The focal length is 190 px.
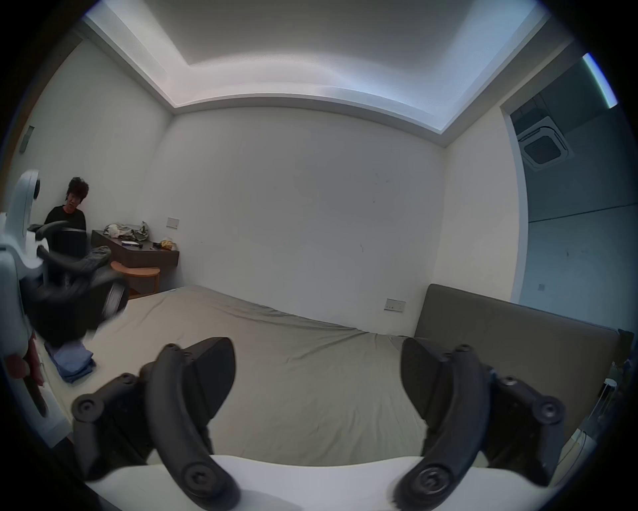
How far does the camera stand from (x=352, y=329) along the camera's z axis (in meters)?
1.409

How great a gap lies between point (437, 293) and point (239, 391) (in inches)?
54.96

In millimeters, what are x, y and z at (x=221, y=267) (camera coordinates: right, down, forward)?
(-835, 99, 1479)

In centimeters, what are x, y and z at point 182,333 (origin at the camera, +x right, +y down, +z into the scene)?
(-66.3, 37.9, 71.0)

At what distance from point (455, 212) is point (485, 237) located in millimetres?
442

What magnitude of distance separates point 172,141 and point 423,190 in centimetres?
276.6

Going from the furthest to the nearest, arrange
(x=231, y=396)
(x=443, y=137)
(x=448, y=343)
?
(x=443, y=137), (x=448, y=343), (x=231, y=396)

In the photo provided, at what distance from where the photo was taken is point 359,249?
145.0cm

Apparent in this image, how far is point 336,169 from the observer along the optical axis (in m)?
1.455

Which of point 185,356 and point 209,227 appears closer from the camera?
point 185,356

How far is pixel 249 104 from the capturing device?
4.699ft

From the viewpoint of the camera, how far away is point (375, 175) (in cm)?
144.7

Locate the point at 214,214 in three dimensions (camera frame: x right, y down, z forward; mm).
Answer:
(-924, -369, 1482)

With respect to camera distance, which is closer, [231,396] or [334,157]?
[231,396]

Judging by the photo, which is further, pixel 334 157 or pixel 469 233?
pixel 334 157

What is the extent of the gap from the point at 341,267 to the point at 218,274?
1.051m

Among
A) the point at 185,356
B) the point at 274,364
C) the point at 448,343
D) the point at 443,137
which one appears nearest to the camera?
the point at 185,356

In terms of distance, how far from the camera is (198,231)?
1486mm

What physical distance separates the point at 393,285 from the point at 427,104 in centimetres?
185.3

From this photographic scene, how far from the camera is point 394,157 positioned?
1441 mm

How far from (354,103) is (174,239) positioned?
83.02 inches

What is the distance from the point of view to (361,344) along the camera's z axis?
115.8cm

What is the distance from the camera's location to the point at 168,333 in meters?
0.662
